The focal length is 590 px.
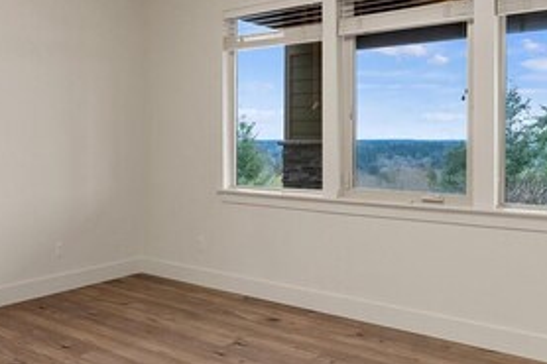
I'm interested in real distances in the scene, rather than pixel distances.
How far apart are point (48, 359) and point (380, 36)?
306 centimetres

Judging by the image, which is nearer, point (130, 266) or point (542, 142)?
point (542, 142)

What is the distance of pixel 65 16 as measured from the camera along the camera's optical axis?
451 centimetres

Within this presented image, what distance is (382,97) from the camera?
14.3ft

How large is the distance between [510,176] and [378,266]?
0.98m

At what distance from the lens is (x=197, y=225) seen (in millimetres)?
5059

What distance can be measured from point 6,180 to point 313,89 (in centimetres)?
240

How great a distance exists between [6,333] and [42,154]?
144 centimetres

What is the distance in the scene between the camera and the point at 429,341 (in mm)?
3969

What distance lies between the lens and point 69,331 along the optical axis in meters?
3.69

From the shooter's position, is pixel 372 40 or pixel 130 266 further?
pixel 130 266

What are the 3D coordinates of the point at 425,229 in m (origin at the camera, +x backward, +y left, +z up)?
(-4.08, -0.92, -0.29)

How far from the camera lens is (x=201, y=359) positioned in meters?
3.41

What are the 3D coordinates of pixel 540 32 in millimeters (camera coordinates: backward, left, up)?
(-3833, -1488, 877)

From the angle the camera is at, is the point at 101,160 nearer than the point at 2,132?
No

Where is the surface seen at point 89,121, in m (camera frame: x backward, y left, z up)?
(-4.77, 1.56, 0.51)

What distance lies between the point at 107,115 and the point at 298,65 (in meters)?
1.66

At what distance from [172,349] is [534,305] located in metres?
2.06

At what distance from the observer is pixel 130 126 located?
5.19m

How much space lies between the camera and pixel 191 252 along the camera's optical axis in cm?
510

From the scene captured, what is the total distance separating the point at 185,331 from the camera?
152 inches
